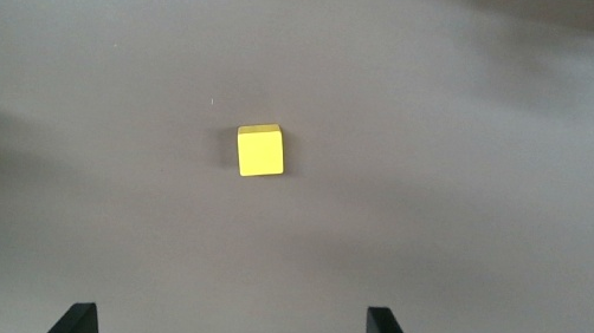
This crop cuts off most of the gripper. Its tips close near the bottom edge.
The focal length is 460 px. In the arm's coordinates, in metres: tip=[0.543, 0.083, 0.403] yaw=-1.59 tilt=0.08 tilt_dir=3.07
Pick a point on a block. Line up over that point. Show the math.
Block: pixel (260, 150)
Going straight down, the gripper lands at: (255, 141)
Error right in the image: about 0.006 m
Error up in the image: about -0.010 m
Image right, in the arm's axes = (cos(yaw), sin(yaw)) = (cos(-1.59), sin(-1.59)) = (-0.019, -1.000)
Image up, in the arm's axes = (-sin(yaw), cos(yaw)) = (1.000, -0.019)
Move = error right * image right + error up * image up = 0.006 * (-0.019, -1.000) + (-0.010) * (1.000, -0.019) = (-0.010, -0.006) m
Target = tip + move = (0.543, 0.083) + (-0.010, -0.006) = (0.533, 0.077) m
Length of the move = sqrt((-0.010)^2 + (-0.006)^2) = 0.012 m
Lined up already (within 0.02 m)? 0.012 < 0.02, so yes
